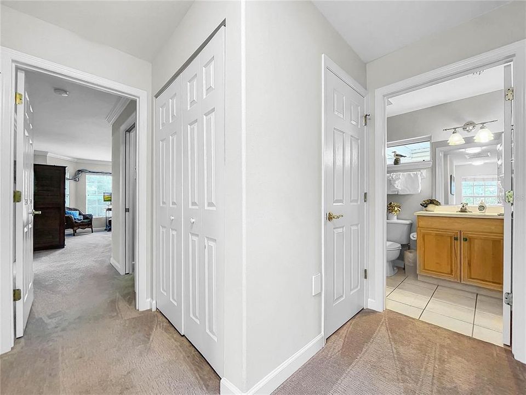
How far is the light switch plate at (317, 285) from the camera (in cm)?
162.5
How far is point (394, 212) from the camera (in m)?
3.575
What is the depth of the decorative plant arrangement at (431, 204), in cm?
325.4
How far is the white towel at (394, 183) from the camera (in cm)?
363.9
